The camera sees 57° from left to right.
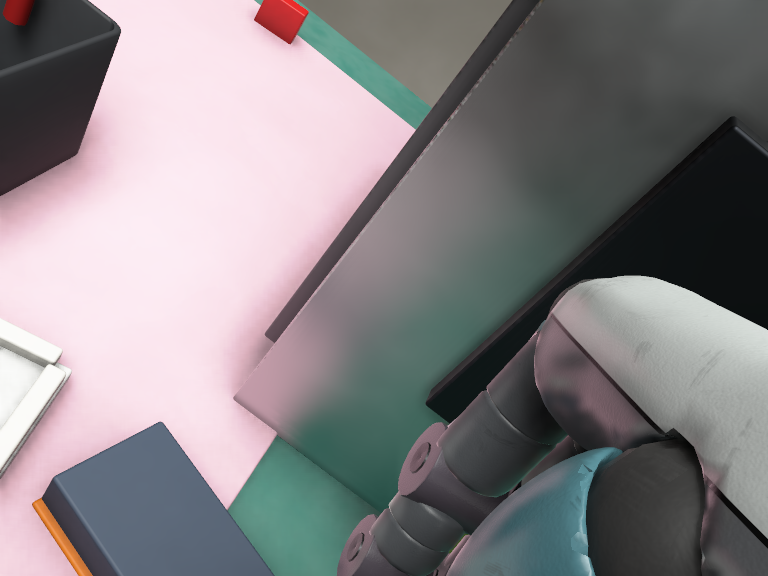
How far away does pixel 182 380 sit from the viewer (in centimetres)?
47.1

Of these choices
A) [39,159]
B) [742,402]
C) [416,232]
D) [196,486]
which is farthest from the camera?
[39,159]

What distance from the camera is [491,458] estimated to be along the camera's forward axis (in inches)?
6.59

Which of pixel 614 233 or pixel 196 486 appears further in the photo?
pixel 196 486

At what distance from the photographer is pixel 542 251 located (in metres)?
0.347

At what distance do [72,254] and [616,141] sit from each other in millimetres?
366

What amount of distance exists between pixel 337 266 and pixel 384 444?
0.132 m

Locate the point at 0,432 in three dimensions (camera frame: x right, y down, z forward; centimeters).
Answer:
(-20.1, 7.6, 37.0)

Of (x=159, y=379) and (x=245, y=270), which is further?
(x=245, y=270)

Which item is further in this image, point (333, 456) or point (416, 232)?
point (333, 456)

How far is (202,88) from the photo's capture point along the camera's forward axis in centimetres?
68.8

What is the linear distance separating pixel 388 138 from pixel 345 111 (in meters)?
0.059

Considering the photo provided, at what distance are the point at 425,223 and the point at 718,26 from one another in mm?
155

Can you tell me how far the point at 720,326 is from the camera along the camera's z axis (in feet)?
0.355

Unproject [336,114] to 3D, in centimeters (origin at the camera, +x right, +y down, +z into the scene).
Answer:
(-5.4, -19.6, 79.5)

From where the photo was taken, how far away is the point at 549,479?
10.2cm

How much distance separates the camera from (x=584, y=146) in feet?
1.026

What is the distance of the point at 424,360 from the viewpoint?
0.408 meters

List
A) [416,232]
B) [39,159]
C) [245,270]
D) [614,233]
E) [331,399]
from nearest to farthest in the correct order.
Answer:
1. [614,233]
2. [416,232]
3. [331,399]
4. [39,159]
5. [245,270]

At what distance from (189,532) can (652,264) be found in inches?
10.86

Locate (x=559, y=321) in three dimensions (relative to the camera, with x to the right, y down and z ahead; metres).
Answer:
(0.037, 0.007, 0.147)

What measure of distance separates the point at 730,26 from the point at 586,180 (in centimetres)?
8.3

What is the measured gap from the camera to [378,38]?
2.295 m
